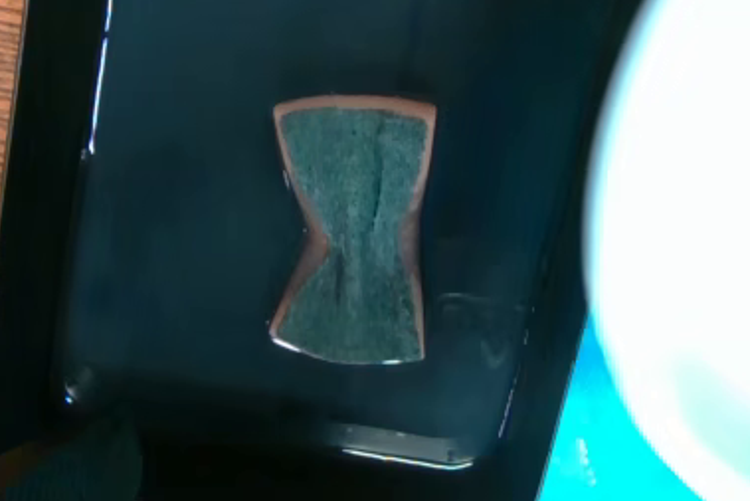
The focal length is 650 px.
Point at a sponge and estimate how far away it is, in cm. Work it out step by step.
Pixel: (355, 230)
Edges: (350, 363), (355, 96)
Apparent size = √((355 - 350)² + (363 - 96)²) = 267 px
Real size ≈ 9.1 cm
Depth = focal length · real size / apparent size = 650 · 9.1 / 267 = 22.2 cm
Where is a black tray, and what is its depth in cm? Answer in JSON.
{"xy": [175, 12], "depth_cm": 21.8}
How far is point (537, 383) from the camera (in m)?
0.245
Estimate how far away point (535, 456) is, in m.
0.235
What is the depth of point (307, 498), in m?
0.230
